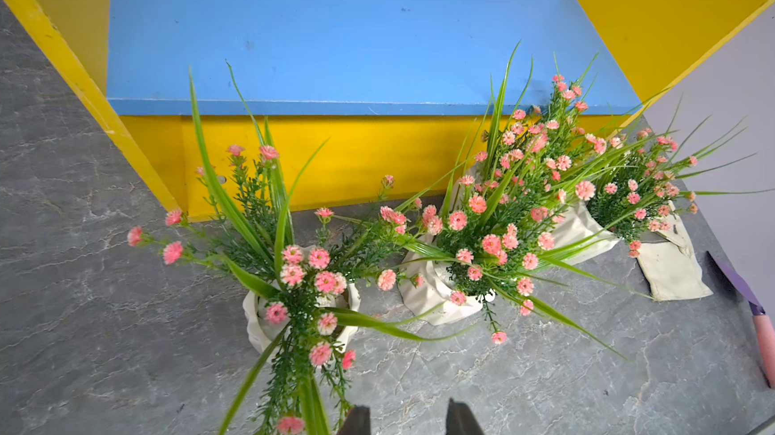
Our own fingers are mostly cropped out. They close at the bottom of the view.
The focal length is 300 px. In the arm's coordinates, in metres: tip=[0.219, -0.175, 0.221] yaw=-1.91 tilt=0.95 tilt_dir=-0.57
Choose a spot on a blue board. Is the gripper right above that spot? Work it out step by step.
Blue board: at (353, 52)
Where the gripper would land: (333, 411)
Offset right in the image ≈ -0.024 m (as if seen from straight overhead; perspective puts the point's pixel right of the landing spot)
Offset up in the image ≈ 0.245 m
Image right, in the arm's axes = (cos(yaw), sin(yaw)) = (cos(-1.91), sin(-1.91)) = (-0.333, -0.943)
Image up, in the arm's axes = (-sin(yaw), cos(yaw)) = (0.943, -0.333)
Move = offset right × image right + offset up × image up = -0.024 × (-0.333, -0.943) + 0.245 × (0.943, -0.333) = (0.239, -0.059) m
Target = tip + move = (0.219, -0.175) + (0.239, -0.059) = (0.458, -0.234) m
Distance to move = √(0.239² + (-0.059)²) = 0.246 m
Lined up (within 0.02 m)? 0.246 ≥ 0.02, so no
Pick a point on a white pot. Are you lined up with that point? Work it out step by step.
White pot: at (579, 226)
Where the gripper would land: (333, 411)
Offset right in the image ≈ 0.264 m
Offset up in the image ≈ 0.186 m
Image right, in the arm's axes = (cos(yaw), sin(yaw)) = (cos(-1.91), sin(-1.91)) = (-0.333, -0.943)
Image up, in the arm's axes = (-sin(yaw), cos(yaw)) = (0.943, -0.333)
Move = offset right × image right + offset up × image up = 0.264 × (-0.333, -0.943) + 0.186 × (0.943, -0.333) = (0.087, -0.311) m
Target = tip + move = (0.219, -0.175) + (0.087, -0.311) = (0.306, -0.486) m
Distance to move = √(0.087² + (-0.311)²) = 0.323 m
Lined up (within 0.02 m)? 0.323 ≥ 0.02, so no
